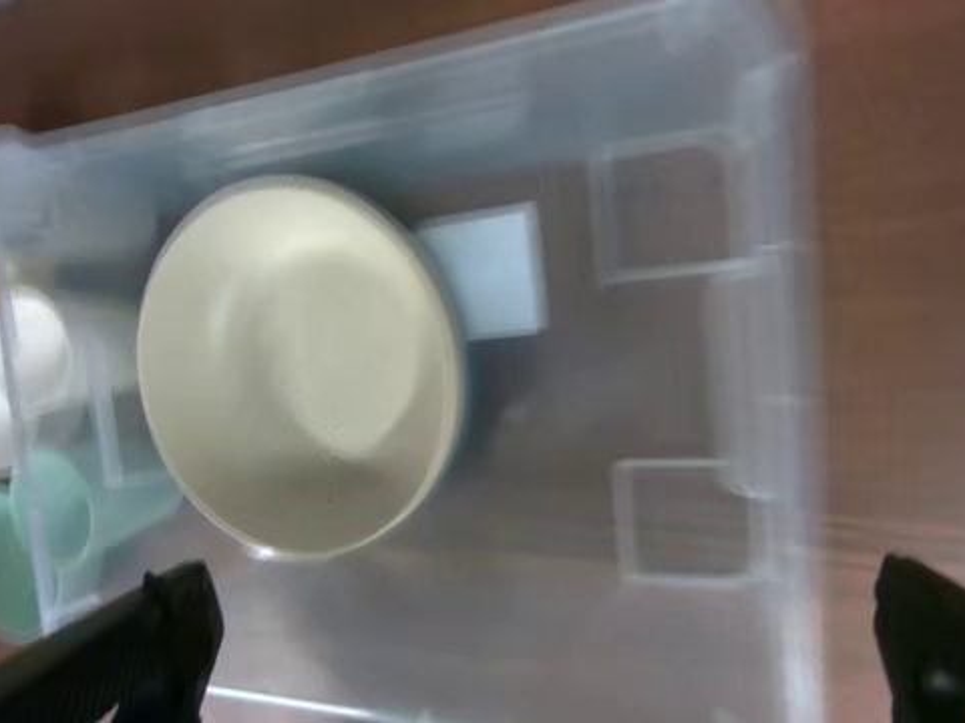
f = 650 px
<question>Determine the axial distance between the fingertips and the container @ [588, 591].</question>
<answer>The container @ [588, 591]: 0.219 meters.</answer>
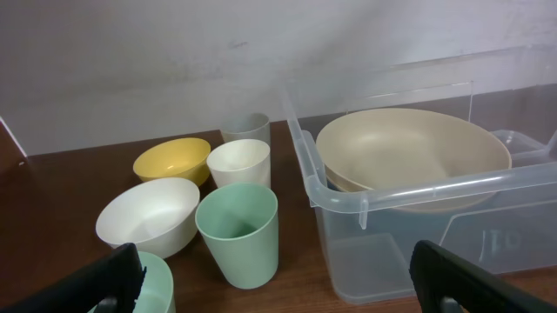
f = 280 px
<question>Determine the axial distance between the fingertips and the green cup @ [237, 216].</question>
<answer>The green cup @ [237, 216]: 0.167 meters.</answer>
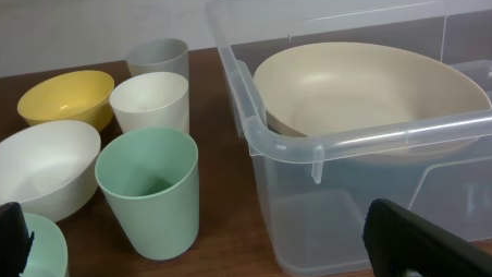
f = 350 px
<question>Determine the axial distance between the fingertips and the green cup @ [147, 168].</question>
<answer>The green cup @ [147, 168]: 0.168 meters.</answer>
